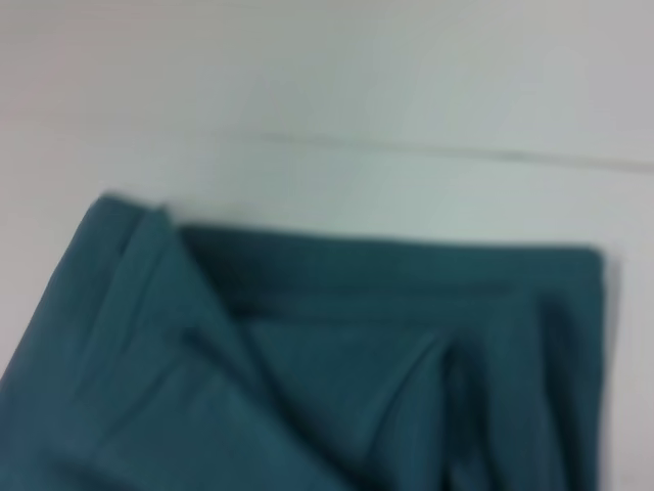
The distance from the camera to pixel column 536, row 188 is 31.0 centimetres.
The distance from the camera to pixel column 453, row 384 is 26.1 centimetres.
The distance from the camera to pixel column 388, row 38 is 40.2 centimetres.
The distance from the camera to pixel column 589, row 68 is 34.6 centimetres.
